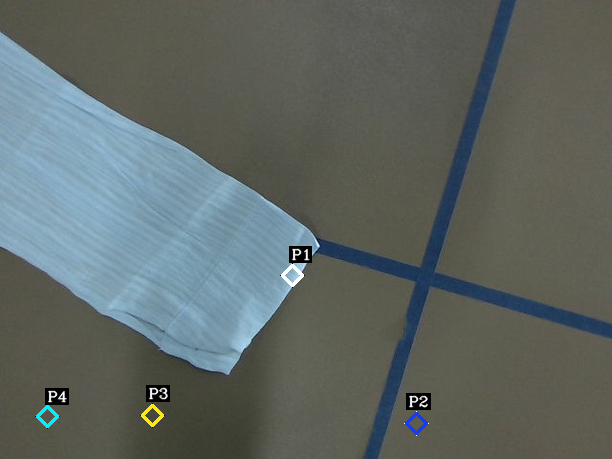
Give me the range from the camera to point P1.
About 29.6 centimetres

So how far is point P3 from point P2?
About 17.9 centimetres

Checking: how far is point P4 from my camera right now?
About 29.8 centimetres

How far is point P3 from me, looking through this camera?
About 29.9 centimetres

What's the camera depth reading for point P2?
About 30.1 centimetres

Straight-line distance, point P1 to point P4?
About 19.1 centimetres

